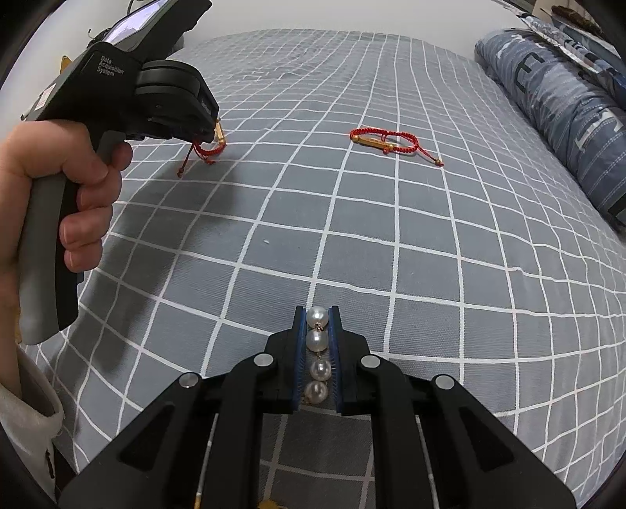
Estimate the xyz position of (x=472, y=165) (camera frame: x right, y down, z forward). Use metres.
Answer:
(0.180, -0.106, 0.230)

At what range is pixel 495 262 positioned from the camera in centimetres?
15.5

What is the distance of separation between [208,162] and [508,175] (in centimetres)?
35.6

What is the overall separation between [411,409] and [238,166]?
0.734 ft

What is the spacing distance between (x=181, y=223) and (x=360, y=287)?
14.3 cm

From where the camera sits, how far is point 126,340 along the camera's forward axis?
11.8 centimetres

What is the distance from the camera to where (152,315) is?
0.424ft

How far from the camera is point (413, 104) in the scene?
0.35 meters

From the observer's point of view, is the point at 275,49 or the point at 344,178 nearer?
the point at 344,178

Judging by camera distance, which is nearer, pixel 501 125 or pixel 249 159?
pixel 249 159

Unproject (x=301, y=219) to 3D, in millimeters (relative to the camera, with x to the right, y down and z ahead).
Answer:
(-13, -26, 172)

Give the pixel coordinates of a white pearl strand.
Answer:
(317, 351)

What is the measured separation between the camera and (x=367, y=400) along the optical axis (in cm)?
6.0

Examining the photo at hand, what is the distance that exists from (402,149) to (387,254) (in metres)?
0.13

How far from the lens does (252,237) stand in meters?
0.16

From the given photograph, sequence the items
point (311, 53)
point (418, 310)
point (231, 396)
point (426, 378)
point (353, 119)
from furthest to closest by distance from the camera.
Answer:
point (311, 53) → point (353, 119) → point (418, 310) → point (426, 378) → point (231, 396)

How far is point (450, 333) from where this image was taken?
5.03 inches

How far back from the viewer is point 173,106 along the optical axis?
89 mm
